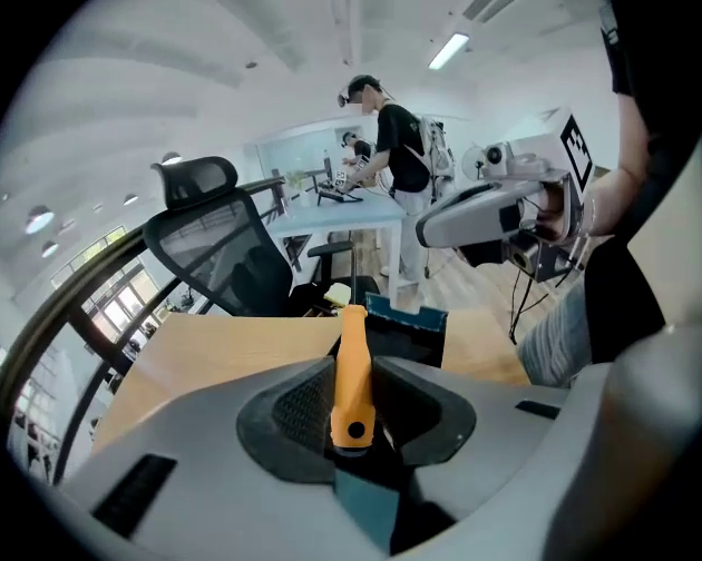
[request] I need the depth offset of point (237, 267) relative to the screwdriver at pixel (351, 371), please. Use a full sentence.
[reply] Compared with the screwdriver at pixel (351, 371), point (237, 267) is farther from the lens by 40.4cm.
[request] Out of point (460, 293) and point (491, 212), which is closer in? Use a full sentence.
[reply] Looking at point (460, 293) and point (491, 212), the camera sits closer to point (491, 212).
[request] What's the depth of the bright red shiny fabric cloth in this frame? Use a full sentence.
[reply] No bright red shiny fabric cloth in view, so I can't say.
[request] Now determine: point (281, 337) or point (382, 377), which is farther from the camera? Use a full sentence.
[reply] Of point (281, 337) and point (382, 377), the more remote from the camera is point (281, 337).
